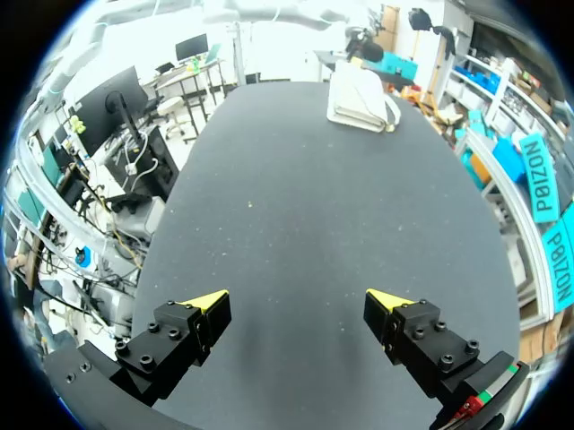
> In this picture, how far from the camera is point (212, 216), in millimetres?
256 millimetres
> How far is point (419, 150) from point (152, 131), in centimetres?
141.6 centimetres
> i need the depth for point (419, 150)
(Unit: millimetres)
367 millimetres
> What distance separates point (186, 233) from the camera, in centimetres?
24.1 centimetres
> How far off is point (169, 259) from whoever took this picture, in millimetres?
218 millimetres
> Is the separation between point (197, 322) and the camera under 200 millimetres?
yep
